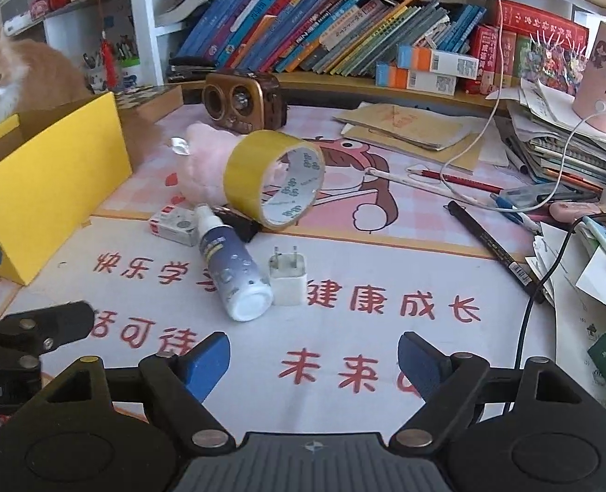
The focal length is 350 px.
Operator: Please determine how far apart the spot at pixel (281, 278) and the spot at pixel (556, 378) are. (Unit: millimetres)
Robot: 184
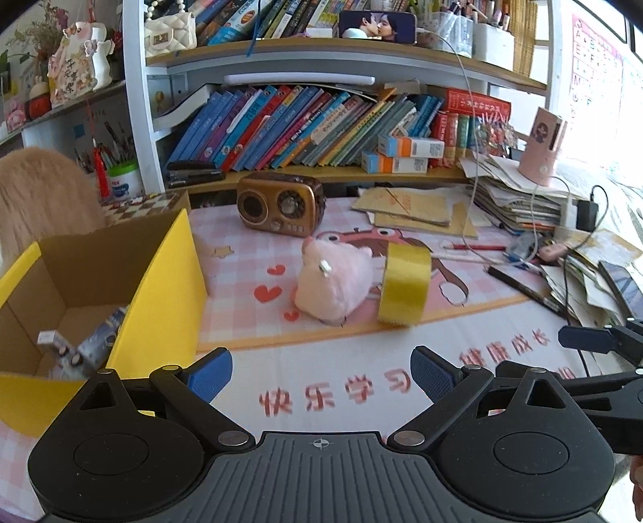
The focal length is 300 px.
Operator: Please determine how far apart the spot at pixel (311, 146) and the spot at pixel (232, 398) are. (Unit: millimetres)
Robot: 555
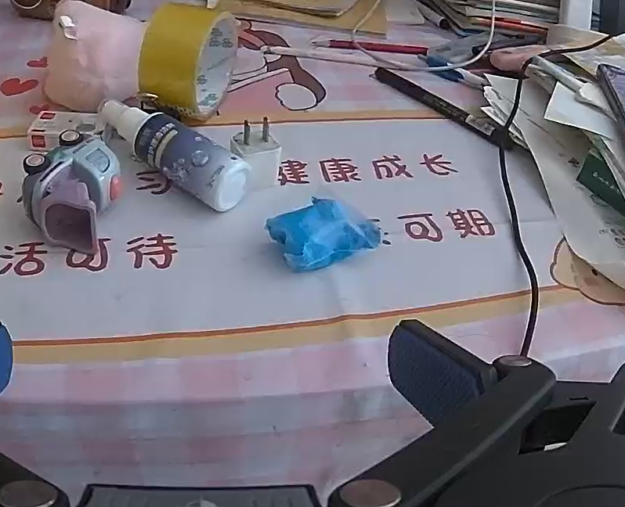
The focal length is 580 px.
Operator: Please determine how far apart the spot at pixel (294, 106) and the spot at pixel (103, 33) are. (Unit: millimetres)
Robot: 158
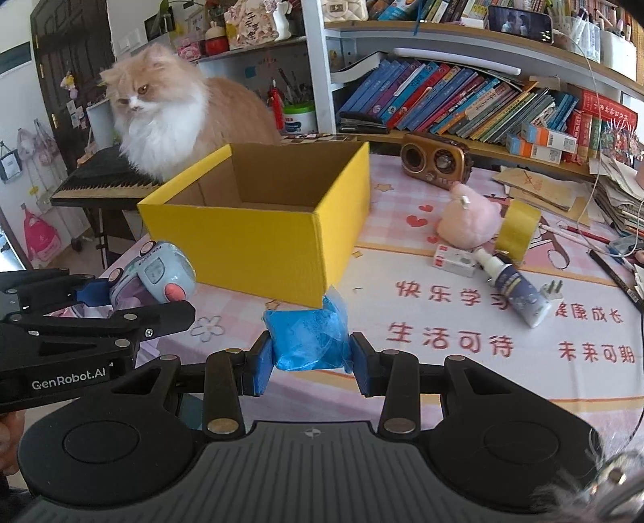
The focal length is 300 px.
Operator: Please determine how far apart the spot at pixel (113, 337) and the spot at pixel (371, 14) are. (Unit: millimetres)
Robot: 771
